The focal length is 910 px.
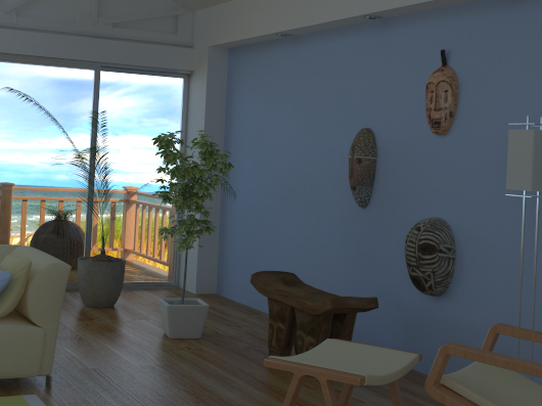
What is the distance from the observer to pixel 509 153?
457cm

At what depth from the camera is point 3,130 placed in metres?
7.54

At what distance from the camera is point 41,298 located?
4.66 meters

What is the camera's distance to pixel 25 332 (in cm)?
461

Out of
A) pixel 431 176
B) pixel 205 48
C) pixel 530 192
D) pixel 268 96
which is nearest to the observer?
pixel 530 192

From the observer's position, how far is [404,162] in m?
5.75

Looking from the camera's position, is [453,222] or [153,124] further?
[153,124]

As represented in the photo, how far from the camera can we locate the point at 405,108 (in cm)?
575

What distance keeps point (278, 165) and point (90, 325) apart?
1.93 metres

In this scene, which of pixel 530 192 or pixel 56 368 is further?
pixel 56 368

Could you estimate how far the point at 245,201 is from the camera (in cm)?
769

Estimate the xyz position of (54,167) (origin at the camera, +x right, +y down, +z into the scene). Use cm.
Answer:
(-187, -31, 777)

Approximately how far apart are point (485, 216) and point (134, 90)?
13.2ft

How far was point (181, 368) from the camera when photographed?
5.32 meters

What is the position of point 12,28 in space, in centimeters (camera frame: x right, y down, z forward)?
(-219, -148, 753)

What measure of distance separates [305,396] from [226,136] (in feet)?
11.8

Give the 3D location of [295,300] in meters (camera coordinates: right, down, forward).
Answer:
(0.14, 0.57, 5.41)

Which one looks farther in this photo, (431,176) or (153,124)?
(153,124)

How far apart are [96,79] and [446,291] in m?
3.91

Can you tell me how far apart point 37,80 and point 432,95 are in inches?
146

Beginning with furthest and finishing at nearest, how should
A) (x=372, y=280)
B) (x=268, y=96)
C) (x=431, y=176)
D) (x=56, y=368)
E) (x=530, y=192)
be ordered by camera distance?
(x=268, y=96) > (x=372, y=280) > (x=431, y=176) > (x=56, y=368) > (x=530, y=192)

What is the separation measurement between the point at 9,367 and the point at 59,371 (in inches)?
20.7

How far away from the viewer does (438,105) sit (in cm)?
538
